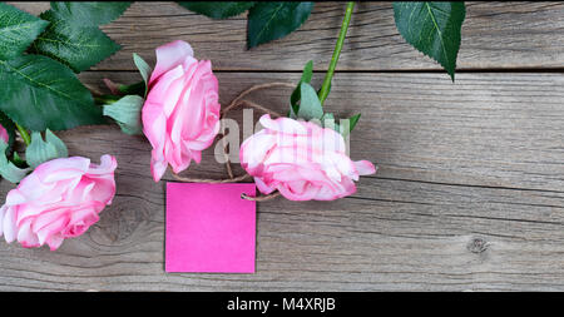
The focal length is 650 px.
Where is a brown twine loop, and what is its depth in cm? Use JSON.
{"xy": [224, 143], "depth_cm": 50.2}
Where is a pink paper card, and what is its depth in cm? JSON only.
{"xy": [209, 228], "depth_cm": 50.8}
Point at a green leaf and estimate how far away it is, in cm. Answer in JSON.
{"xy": [73, 43], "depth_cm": 47.0}
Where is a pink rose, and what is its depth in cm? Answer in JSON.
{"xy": [179, 108], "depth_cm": 43.8}
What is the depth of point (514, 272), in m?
0.506
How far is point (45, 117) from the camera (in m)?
0.448
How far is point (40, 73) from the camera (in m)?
0.450
